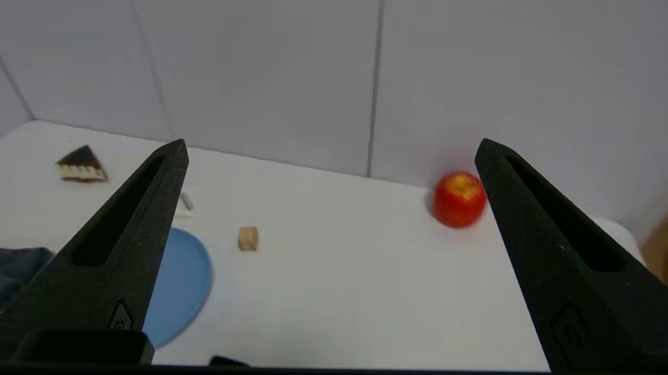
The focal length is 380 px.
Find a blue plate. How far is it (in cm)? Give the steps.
Position in the image: (184, 274)
Edge pixels: (166, 344), (196, 237)
Apparent size = sqrt((196 - 166)^2 + (344 - 237)^2) = 111 px
Real size ≈ 14.7 cm
Depth = focal length * real size / apparent size = 380 * 14.7 / 111 = 50.3 cm
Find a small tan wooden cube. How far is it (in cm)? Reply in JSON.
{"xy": [249, 232], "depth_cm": 55.3}
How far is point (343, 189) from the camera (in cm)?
65.6
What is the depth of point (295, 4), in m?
0.523
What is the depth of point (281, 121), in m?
0.659
